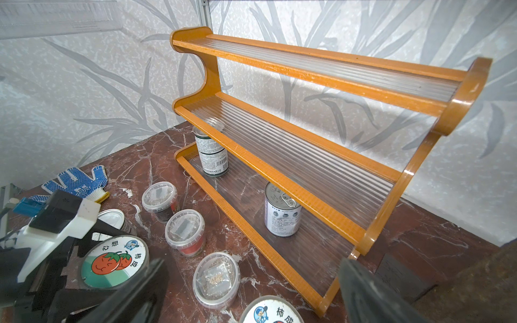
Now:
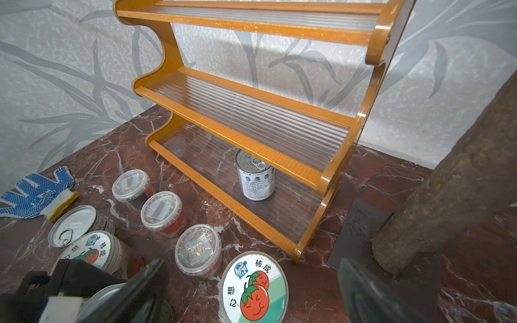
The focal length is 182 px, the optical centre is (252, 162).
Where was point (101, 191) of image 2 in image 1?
[129, 195]
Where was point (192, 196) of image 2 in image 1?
[214, 216]
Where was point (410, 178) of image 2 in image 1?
[451, 242]
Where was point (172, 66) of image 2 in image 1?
[211, 90]
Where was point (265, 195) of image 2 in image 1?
[290, 232]
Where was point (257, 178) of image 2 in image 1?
[285, 215]
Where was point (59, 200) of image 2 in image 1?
[92, 197]
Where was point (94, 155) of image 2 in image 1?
[129, 158]
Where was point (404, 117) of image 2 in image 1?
[447, 173]
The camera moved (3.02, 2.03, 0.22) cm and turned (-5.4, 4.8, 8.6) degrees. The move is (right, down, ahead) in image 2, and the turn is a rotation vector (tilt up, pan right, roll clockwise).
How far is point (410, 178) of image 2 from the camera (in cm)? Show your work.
Same point in image 1: (451, 242)
Lens distortion: small
With the camera's turn undone = (451, 242) rotated by (5.4, -4.8, -8.6) degrees = (423, 191)
Shift in x = 423 − 410 = 13 px
Pixels from centre = 423 − 252 = 171 px
Depth = (focal length × move right − pixels from centre × move ahead) / shift = (182 × 3.02 − 171 × 0.22) / 13 = (549.64 − 37.62) / 13 = 512.02 / 13 = 39.4 cm
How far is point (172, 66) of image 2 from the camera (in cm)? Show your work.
Same point in image 1: (211, 90)
Lens distortion: small, but non-square pixels can throw off triangulation
Depth by eye ≈ 49.0 cm
